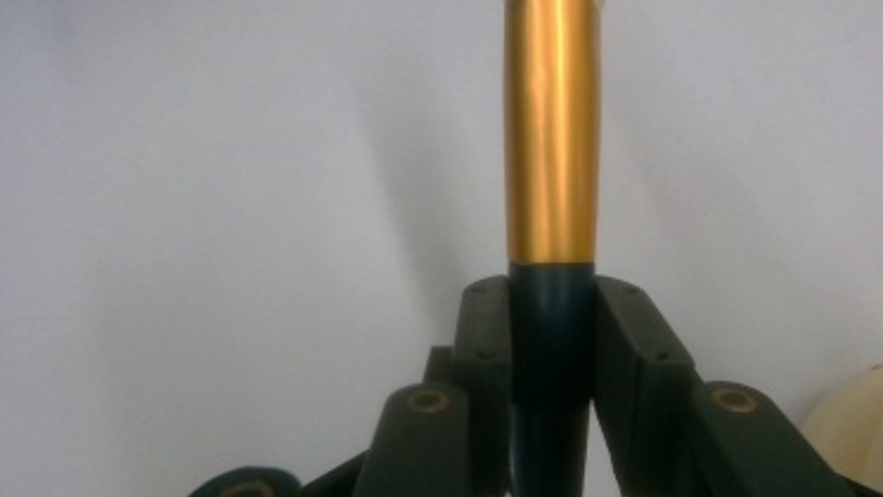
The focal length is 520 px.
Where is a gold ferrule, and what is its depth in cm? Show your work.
Location: (552, 27)
Edges: (507, 131), (597, 131)
Size in the image = 597 - 507 = 90 px
Real size ~ 1.4 cm
Distance from the camera = focal length * real size / size in the image = 520 * 1.4 / 90 = 8.1 cm
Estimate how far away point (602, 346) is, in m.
0.084
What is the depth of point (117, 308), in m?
0.164
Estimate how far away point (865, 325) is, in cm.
18.2
